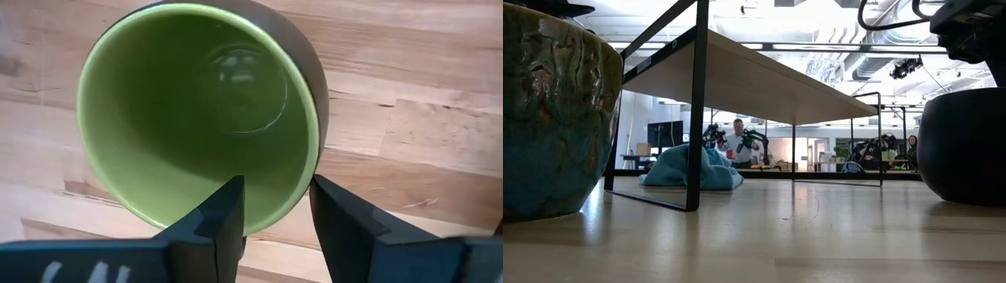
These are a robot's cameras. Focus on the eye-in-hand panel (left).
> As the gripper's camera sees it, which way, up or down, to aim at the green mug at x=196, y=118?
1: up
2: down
1: up
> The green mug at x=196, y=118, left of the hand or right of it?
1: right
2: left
2: left
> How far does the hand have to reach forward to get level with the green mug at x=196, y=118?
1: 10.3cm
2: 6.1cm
2: 6.1cm
